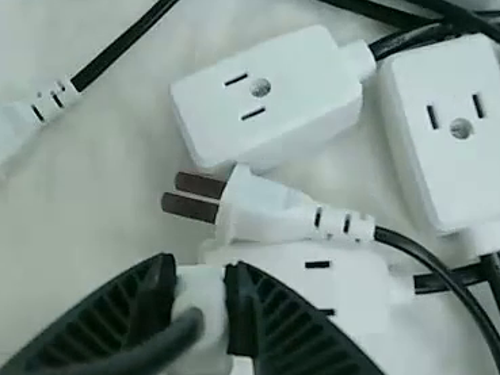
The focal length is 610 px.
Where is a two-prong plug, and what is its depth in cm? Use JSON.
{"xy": [251, 209], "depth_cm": 15.7}
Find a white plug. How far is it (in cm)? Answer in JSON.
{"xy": [263, 107], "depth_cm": 16.7}
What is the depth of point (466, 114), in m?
0.161
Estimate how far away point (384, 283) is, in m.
0.159
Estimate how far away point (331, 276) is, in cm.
15.8
